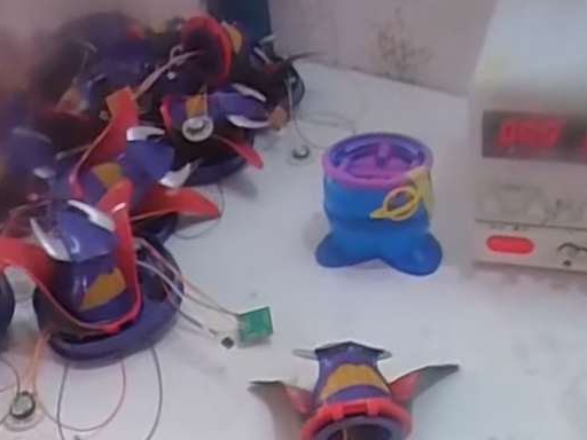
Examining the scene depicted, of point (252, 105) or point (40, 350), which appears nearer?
point (40, 350)

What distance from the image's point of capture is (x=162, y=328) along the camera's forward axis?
0.537 metres

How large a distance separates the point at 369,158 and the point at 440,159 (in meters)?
0.207

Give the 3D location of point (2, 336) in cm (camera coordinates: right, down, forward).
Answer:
(-20.2, 8.1, 53.5)

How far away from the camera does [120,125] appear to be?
61.8cm

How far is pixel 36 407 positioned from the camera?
50.0 centimetres

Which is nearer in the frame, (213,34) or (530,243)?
(530,243)

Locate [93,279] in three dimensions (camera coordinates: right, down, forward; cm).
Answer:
(-13.3, 3.9, 51.1)

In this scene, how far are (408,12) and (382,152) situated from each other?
0.894 feet

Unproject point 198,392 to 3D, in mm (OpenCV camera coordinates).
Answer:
(-63, 114, 506)

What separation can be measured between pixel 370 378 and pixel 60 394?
0.707 feet

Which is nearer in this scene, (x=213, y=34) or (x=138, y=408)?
(x=138, y=408)

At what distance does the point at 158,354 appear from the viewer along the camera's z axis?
0.533m

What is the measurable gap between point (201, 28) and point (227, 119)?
0.089 meters

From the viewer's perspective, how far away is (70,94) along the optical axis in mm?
724

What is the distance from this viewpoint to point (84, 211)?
540mm

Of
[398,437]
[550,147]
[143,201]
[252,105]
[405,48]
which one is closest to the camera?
[398,437]

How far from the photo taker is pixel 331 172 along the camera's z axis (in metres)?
0.577

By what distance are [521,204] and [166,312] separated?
10.08 inches

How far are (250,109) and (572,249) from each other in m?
0.307

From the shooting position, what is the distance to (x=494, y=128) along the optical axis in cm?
49.5

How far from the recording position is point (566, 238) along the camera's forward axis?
1.697 feet

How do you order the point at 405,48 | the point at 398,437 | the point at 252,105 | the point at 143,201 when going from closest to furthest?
the point at 398,437
the point at 143,201
the point at 252,105
the point at 405,48
